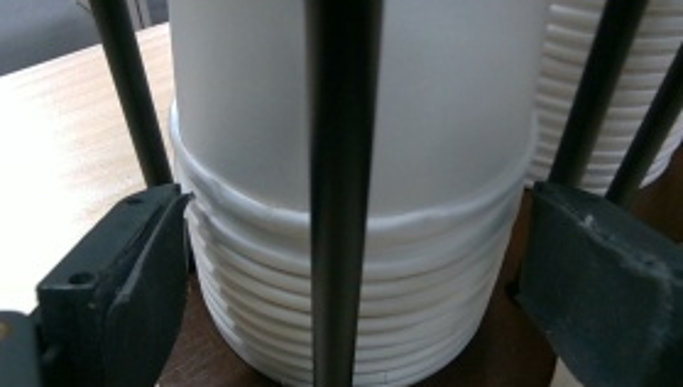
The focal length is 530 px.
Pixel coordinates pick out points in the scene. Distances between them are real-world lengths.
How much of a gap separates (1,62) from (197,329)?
1.709m

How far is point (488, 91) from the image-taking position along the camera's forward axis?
0.070 m

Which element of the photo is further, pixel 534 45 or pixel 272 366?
pixel 272 366

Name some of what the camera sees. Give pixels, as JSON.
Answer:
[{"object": "black wire holder", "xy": [336, 128]}]

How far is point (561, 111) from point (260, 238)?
10.2cm

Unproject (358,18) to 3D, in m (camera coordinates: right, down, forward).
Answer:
(0.001, -0.014, 0.042)

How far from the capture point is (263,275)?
0.096 meters

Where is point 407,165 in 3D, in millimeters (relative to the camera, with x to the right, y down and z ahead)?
(10, -4, 81)

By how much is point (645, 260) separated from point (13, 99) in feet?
0.808

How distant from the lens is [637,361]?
0.070m

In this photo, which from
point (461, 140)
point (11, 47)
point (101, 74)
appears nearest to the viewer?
point (461, 140)

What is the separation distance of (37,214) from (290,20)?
0.147 metres

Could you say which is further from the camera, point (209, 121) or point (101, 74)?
point (101, 74)

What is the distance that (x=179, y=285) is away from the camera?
0.088 m

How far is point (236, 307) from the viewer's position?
103mm

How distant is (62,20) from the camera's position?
5.523 ft

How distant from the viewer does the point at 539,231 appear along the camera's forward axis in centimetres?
9.1

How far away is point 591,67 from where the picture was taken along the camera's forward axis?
0.097 meters
